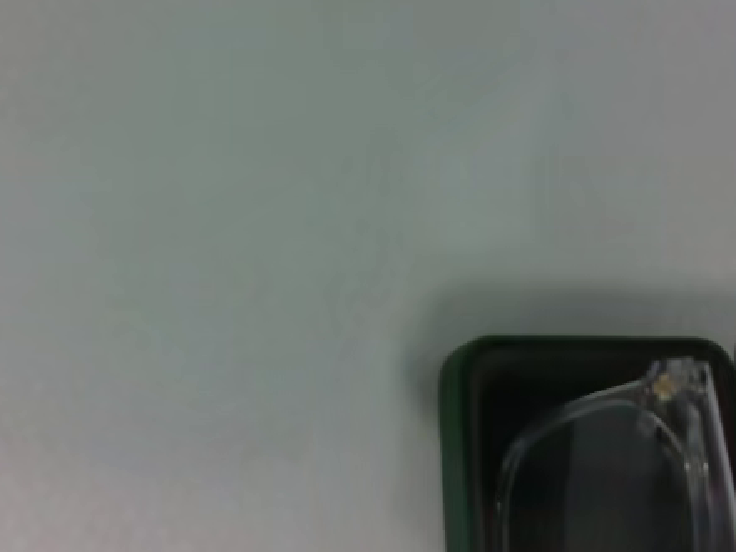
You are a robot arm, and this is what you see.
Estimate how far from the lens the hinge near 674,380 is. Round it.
22 cm

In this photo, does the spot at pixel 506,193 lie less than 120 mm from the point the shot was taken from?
no

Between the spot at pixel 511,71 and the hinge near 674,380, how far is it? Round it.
8 cm

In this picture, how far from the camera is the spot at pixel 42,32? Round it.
22 cm

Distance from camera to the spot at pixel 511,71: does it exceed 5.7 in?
yes

